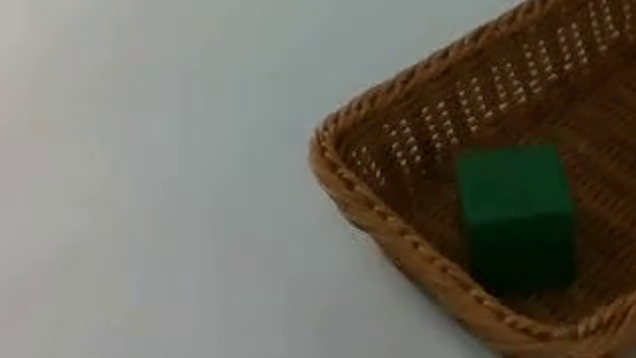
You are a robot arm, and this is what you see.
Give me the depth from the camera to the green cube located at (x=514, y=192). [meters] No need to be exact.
0.56 meters
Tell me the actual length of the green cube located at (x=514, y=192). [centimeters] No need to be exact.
7 centimeters
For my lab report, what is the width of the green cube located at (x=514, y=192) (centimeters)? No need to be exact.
5 centimeters
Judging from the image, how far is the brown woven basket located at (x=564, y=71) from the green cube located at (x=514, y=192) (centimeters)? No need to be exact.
14 centimeters
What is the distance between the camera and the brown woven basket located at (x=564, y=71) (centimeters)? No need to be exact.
68 centimeters
